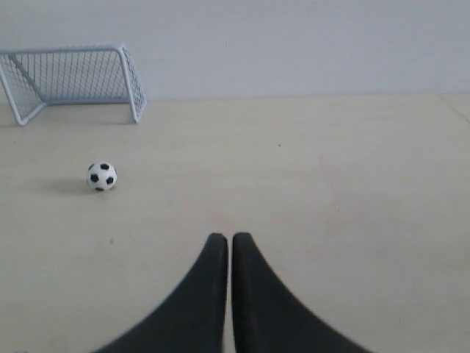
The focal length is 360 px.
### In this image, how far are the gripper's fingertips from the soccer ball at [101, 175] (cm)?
35.4

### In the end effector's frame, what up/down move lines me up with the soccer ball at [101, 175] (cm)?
9.6 down

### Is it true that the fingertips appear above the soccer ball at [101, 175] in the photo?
no

